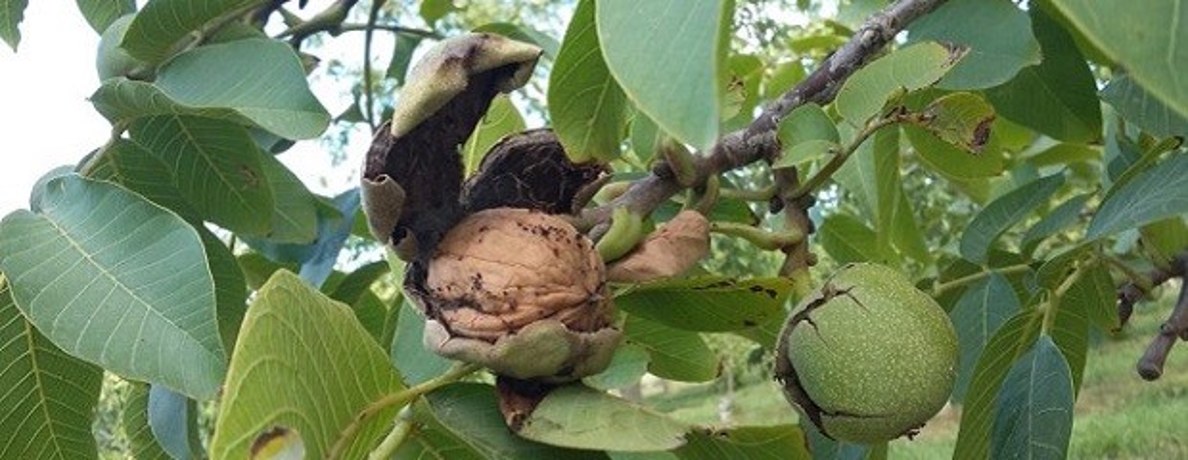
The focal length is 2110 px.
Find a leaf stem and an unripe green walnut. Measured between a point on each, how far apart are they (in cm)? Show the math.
Leaf stem: at (976, 278), depth ≈ 71.8 cm
Unripe green walnut: at (868, 355), depth ≈ 52.5 cm
Gap across the image ≈ 6.3 cm
Depth gap = 71.8 - 52.5 = 19.3 cm
Straight-line distance = √(gap across the image² + depth gap²) = √(6.3² + 19.3²) = 20.3 cm
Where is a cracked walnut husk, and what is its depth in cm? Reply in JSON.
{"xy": [520, 298], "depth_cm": 49.2}
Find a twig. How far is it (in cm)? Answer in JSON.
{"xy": [1144, 282], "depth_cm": 71.3}
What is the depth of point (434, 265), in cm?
50.7
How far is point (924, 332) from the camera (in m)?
0.531
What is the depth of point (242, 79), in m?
0.586
